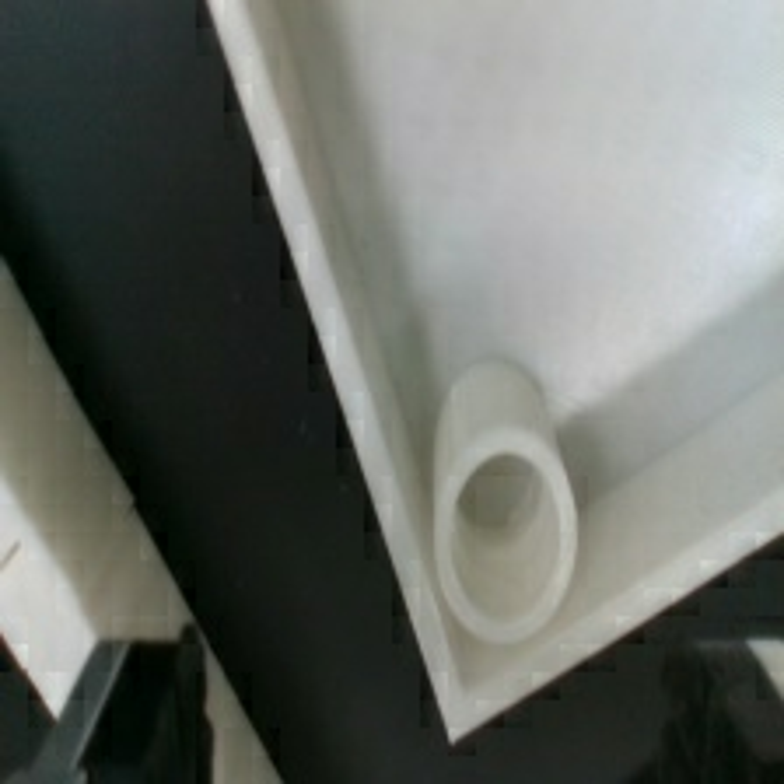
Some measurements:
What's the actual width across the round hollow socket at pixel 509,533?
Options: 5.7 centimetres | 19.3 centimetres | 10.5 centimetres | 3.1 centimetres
3.1 centimetres
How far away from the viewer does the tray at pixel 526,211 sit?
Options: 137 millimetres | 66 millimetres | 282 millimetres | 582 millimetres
137 millimetres
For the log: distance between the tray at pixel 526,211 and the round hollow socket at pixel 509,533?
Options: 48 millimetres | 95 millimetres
48 millimetres
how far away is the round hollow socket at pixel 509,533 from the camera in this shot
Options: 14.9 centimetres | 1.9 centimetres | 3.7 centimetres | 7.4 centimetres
14.9 centimetres
